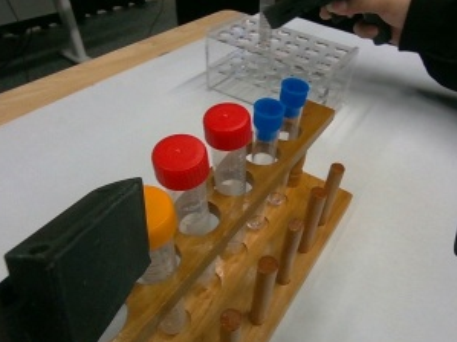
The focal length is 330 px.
If the wrist turned the camera toward the orange-capped tube, would it be turning right or left?
(A) left (B) right
Answer: A
Would the orange-capped tube mostly fit inside a crop of the image's right half?
(A) yes (B) no
Answer: B
